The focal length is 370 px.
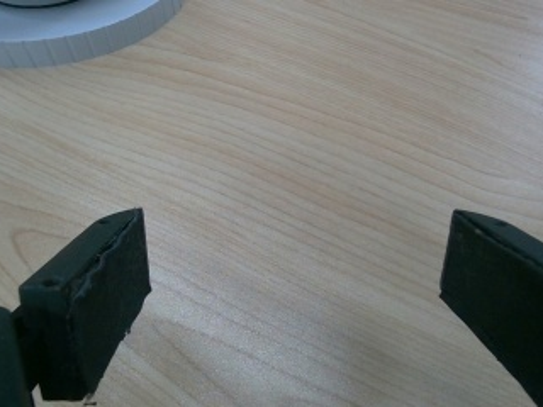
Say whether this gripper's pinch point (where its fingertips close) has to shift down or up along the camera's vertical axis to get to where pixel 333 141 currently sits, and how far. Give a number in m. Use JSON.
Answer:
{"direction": "up", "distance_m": 0.036}

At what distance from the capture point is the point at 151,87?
0.189 meters

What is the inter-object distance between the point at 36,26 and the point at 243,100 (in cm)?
11.9

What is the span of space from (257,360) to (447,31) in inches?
9.00

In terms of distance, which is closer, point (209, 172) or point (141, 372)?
point (141, 372)

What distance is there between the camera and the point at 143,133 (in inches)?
6.74

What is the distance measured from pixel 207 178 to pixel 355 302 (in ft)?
0.255

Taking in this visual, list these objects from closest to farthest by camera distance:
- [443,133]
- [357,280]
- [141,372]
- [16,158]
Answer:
[141,372] → [357,280] → [16,158] → [443,133]

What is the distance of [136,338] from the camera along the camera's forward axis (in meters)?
0.120

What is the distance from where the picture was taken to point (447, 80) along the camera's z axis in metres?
0.206

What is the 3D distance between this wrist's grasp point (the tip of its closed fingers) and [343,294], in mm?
38

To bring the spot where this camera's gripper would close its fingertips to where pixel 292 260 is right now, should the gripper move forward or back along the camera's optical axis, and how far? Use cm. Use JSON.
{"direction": "forward", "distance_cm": 2.6}

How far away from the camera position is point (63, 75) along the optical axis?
19.1 centimetres

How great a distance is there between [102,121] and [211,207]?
7.3 centimetres

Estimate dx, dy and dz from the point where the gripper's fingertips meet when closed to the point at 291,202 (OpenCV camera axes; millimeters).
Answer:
(2, -7, 41)

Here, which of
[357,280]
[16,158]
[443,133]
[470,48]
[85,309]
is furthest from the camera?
[470,48]

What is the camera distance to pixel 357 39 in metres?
0.223

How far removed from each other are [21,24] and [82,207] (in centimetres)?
12.2

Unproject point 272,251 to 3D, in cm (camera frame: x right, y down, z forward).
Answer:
(0.0, 1.8, 14.1)

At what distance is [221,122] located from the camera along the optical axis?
0.178m

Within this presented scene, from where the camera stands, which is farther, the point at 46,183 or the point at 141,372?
the point at 46,183

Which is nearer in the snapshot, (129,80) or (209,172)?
(209,172)

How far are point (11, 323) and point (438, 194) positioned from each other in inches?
6.10

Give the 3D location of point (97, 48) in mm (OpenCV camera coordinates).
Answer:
(-95, -85, 198)

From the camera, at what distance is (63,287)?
0.061 m

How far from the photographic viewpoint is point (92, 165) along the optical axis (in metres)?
0.159

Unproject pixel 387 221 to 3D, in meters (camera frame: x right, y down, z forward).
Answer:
(0.047, 0.007, 0.151)
